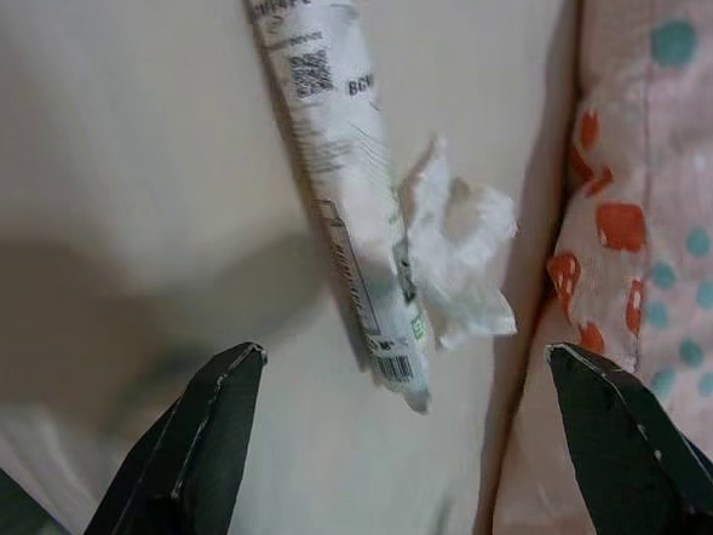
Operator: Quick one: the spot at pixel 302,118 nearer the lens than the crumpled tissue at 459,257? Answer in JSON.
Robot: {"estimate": true}
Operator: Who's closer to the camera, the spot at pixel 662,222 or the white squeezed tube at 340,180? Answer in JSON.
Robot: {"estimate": "white squeezed tube at 340,180"}
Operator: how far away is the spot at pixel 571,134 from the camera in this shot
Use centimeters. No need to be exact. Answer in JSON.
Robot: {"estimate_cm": 33}
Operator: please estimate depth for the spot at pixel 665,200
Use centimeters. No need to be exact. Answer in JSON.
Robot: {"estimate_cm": 26}
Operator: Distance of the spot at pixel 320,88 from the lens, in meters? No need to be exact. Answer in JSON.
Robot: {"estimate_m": 0.11}
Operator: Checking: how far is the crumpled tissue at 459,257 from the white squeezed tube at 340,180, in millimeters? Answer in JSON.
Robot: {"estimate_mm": 72}
